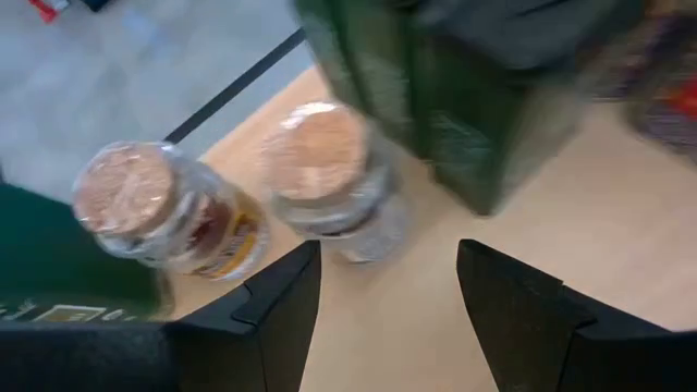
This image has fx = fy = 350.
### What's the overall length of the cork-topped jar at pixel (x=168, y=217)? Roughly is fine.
7 cm

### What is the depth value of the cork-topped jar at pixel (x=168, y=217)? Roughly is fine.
11 cm

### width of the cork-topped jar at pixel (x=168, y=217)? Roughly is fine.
4 cm

